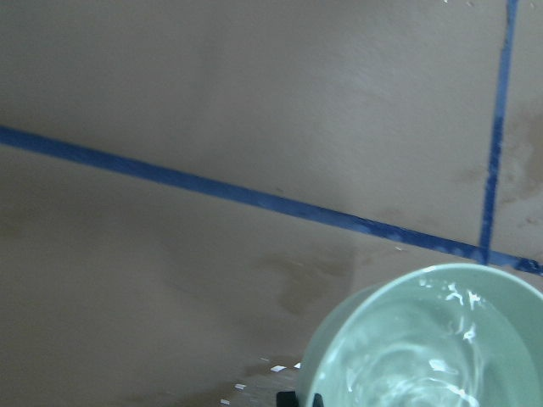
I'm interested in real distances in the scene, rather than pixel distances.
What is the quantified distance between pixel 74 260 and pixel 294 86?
17.3 cm

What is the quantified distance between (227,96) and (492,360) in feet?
0.699

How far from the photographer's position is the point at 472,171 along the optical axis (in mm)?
291

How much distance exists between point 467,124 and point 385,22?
0.095 meters

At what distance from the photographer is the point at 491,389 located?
8.15 inches

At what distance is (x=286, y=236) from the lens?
0.255 m

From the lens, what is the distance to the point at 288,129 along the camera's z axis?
0.851 ft

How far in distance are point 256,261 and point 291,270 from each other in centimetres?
2.4

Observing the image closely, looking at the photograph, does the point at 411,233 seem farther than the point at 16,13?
Yes

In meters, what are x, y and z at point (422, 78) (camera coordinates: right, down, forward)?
(0.109, -0.092, 0.286)

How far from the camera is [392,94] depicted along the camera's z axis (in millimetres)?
279

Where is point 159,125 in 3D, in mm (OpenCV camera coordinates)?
(-68, -49, 241)

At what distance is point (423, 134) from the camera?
283 mm

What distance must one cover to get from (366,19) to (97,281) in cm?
24.7

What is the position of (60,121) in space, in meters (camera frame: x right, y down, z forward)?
(-0.122, -0.049, 0.227)

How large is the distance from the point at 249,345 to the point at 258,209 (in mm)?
85

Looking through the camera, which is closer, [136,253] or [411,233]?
[136,253]

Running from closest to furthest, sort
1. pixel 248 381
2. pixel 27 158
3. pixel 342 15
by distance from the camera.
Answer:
1. pixel 27 158
2. pixel 248 381
3. pixel 342 15

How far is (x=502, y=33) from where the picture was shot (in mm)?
305

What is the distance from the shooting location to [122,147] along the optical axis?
23.5 cm

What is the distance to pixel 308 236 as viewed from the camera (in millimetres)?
258

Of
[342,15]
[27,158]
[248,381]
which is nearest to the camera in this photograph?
[27,158]
